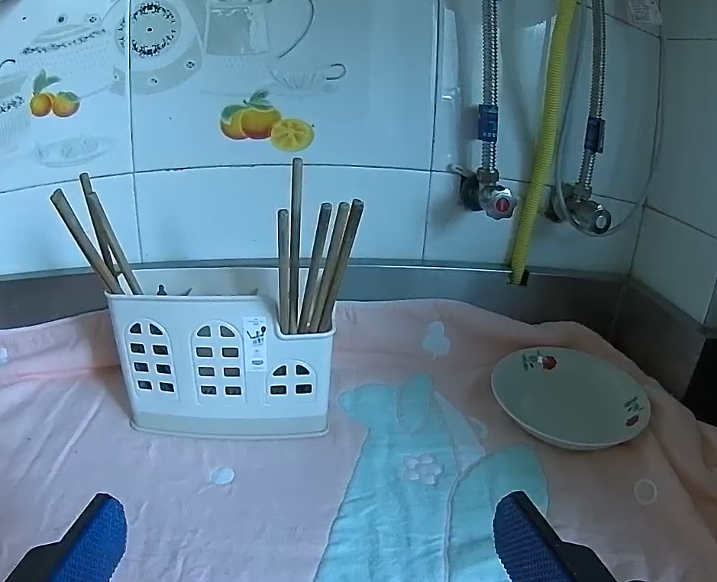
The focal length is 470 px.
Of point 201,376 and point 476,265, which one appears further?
point 476,265

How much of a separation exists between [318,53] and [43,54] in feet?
1.01

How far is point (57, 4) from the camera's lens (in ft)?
1.23

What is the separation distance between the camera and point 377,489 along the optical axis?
362 millimetres

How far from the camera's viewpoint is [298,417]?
1.346 ft

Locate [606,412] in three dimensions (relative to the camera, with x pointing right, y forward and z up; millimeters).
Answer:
(279, 458, -122)

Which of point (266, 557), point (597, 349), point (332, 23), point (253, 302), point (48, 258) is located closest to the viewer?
point (266, 557)

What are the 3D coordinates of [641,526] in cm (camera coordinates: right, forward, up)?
(25.4, 31.6, -18.9)

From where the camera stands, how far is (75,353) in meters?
0.47

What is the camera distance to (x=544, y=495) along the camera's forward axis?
0.36 m

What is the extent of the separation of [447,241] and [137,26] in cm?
43.3

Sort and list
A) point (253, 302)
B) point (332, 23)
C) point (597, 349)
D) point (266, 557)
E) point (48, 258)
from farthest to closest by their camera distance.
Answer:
point (597, 349), point (48, 258), point (332, 23), point (253, 302), point (266, 557)

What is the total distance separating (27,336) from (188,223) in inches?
9.75

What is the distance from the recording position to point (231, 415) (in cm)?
39.8

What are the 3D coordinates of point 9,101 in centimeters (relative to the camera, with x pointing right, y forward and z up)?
(-38.7, 40.3, 24.2)

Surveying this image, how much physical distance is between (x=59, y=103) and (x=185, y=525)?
0.46 m

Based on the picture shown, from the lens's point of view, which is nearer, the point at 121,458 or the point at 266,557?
the point at 266,557

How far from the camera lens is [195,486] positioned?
344mm

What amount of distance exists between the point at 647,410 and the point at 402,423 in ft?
0.89

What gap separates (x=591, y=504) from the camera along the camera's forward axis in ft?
1.14

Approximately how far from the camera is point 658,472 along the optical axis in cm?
36.1

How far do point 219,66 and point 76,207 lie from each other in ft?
0.75

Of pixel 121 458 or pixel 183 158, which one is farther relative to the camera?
pixel 183 158
